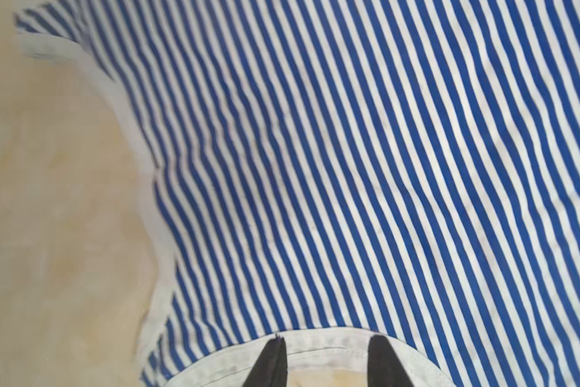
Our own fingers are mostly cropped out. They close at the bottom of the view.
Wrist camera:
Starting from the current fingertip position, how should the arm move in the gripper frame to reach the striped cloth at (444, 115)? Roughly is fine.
Right 79 millimetres / up 39 millimetres / forward 124 millimetres.
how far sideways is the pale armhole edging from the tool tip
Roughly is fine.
Right 3 millimetres.
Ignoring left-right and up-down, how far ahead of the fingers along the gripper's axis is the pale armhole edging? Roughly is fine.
74 millimetres.
